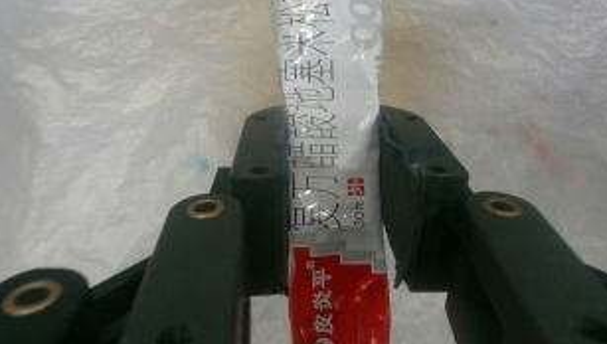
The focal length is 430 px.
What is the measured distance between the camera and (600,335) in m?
0.05

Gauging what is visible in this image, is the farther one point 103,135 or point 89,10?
point 89,10

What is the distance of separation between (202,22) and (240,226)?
0.572 ft

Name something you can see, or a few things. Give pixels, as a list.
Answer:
- crumpled clear plastic bag (38, 84)

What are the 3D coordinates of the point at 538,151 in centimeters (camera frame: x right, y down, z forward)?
(10.6, -0.9, 19.1)

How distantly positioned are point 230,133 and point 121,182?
0.05m

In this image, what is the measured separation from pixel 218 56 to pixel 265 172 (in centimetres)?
14.2

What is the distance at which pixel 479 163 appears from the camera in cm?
18.5

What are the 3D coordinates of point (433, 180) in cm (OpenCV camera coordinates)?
(2.4, 0.2, 7.8)

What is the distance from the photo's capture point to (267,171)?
0.08m

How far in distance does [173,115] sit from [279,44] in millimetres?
102

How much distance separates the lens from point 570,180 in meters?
0.18

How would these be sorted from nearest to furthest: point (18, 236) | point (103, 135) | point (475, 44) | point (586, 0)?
point (18, 236) < point (103, 135) < point (475, 44) < point (586, 0)

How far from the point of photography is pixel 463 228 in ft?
0.25

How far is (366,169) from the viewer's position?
0.322 ft

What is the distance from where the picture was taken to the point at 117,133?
179 mm

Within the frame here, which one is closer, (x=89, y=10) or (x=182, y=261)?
(x=182, y=261)

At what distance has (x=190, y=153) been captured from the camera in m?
0.18
